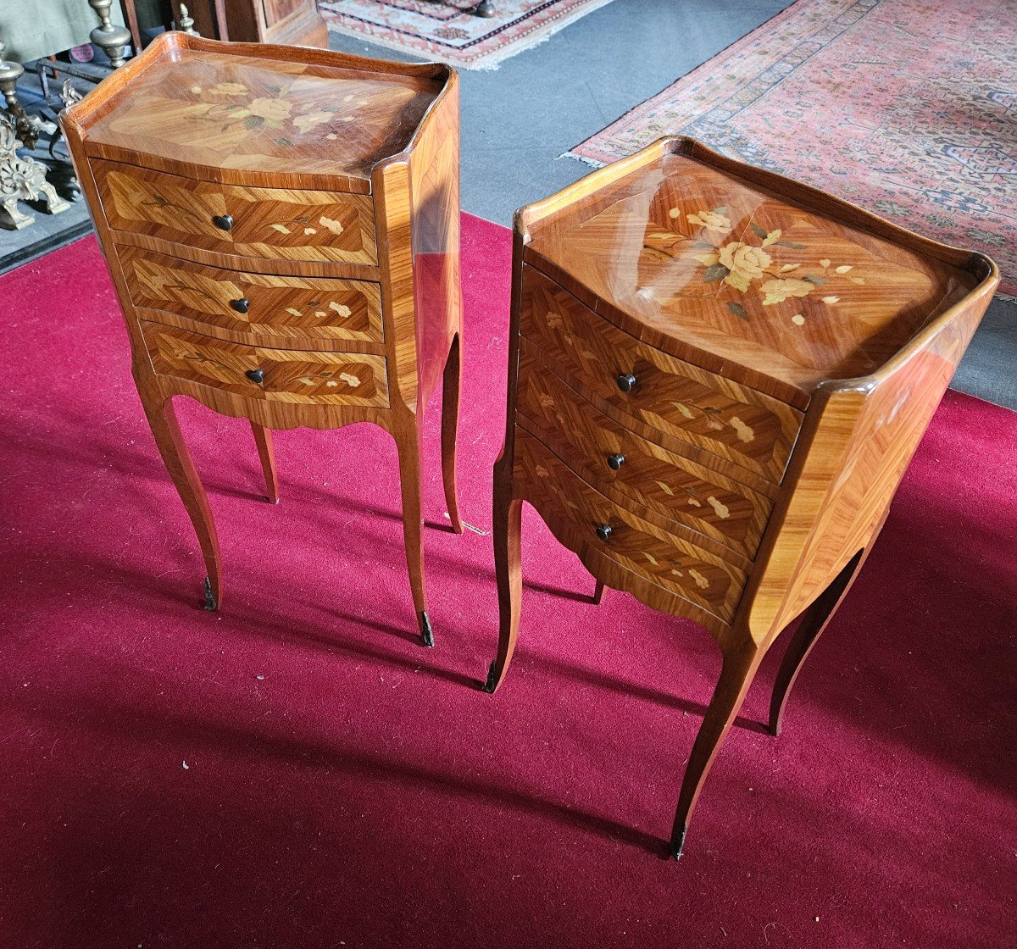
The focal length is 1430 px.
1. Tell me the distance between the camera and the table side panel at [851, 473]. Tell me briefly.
About 127 centimetres.
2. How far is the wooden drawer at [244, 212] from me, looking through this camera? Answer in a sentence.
The depth is 142 centimetres.
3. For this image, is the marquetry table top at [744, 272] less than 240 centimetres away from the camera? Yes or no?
Yes
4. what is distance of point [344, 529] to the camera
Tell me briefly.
Depth: 196 centimetres.
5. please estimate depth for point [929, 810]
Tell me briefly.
Approximately 163 centimetres.
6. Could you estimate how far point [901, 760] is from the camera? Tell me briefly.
Maybe 169 centimetres.
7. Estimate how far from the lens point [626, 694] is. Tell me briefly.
Maybe 175 centimetres.
